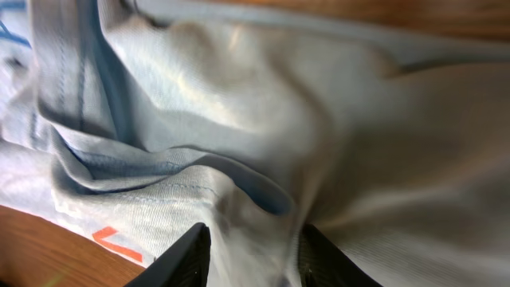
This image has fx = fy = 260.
How deep is the cloth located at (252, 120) relative to the fingertips, in the gripper's pointing direction?
4.7 centimetres.
Seen from my wrist camera, is the cloth above or below my line, and how far?
Up: 2.8 centimetres.
